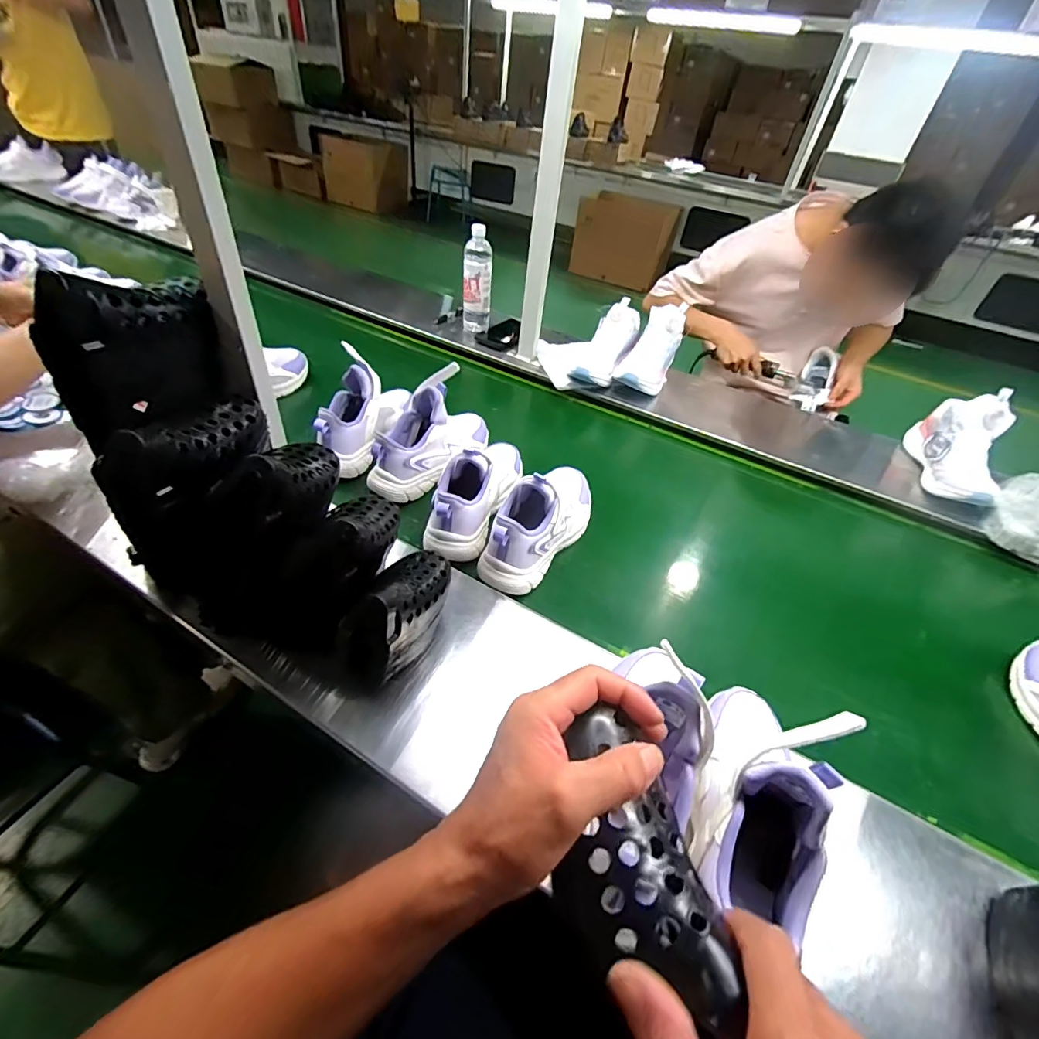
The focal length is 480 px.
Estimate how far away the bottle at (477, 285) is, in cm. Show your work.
Opposite edges: (477, 222), (476, 334)
Actual size parallel to the image plane ≈ 26.3 cm
Size in pixels = √((477 - 476)² + (334 - 222)²) = 112 px
Depth = focal length · actual size / size in pixels = 480 · 26.3 / 112 = 112.7 cm
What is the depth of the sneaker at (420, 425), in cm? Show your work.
Opposite edges: (373, 492), (473, 413)
Actual size parallel to the image plane ≈ 20.1 cm
Size in pixels = √((473 - 373)² + (492 - 413)²) = 127 px
Depth = focal length · actual size / size in pixels = 480 · 20.1 / 127 = 76.0 cm
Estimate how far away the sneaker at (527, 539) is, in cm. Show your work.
Opposite edges: (575, 468), (495, 589)
Actual size parallel to the image plane ≈ 20.1 cm
Size in pixels = √((575 - 495)² + (589 - 468)²) = 145 px
Depth = focal length · actual size / size in pixels = 480 · 20.1 / 145 = 66.5 cm
